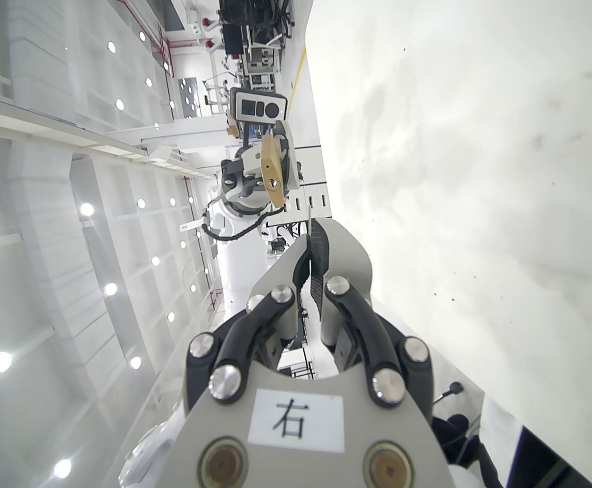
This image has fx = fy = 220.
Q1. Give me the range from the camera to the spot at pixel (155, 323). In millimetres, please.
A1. 4060

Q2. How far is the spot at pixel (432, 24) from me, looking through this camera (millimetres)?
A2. 169

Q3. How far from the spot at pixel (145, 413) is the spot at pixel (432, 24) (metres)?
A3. 5.237

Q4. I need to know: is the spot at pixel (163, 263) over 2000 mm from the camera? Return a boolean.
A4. True

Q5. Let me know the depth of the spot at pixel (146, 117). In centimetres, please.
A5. 446.6

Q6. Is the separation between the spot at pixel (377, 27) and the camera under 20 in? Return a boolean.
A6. True

